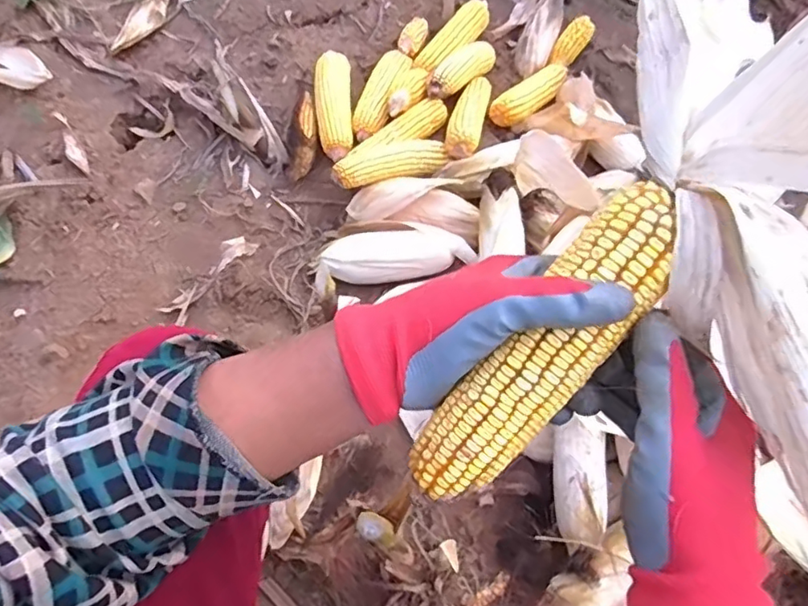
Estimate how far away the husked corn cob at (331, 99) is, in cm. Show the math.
Edges: (331, 50), (335, 162)
Physical span ≈ 18.5 cm
Span in the image = √((335 - 331)² + (162 - 50)²) = 112 px
Focal length ≈ 570 px
Depth = focal length · physical span / span in the image = 570 · 18.5 / 112 = 94.2 cm
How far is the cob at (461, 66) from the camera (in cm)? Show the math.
Edges: (426, 90), (494, 48)
Physical span ≈ 13.3 cm
Span in the image = √((494 - 426)² + (90 - 48)²) = 80 px
Depth = focal length · physical span / span in the image = 570 · 13.3 / 80 = 94.8 cm
